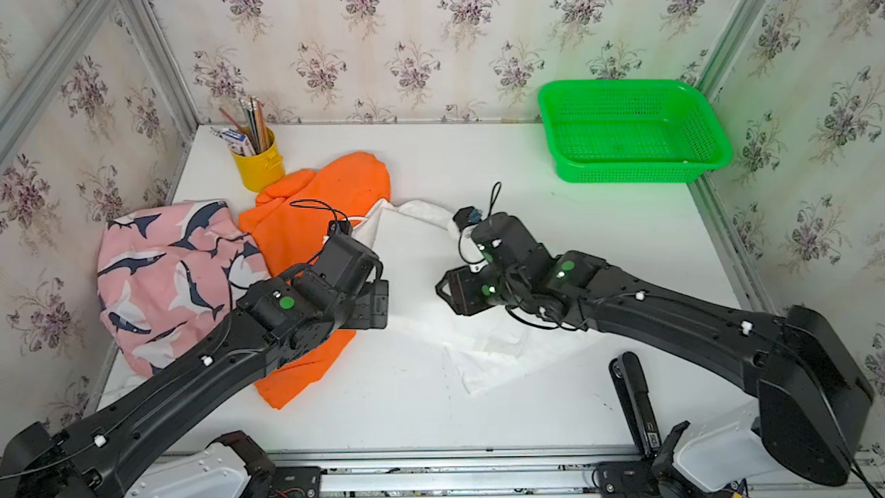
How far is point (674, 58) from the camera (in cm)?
114.6
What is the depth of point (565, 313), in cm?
59.1
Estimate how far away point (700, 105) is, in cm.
118.1
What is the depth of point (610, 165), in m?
1.066
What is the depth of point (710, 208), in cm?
111.4
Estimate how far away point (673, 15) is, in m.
1.077
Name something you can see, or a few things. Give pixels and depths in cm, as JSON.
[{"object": "green plastic basket", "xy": [599, 132], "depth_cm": 122.7}]
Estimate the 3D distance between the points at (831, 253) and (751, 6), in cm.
48.7
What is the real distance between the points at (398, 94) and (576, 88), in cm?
41.1
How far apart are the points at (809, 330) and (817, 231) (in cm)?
57.4
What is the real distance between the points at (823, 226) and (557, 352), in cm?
50.3
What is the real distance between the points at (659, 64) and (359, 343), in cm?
87.9
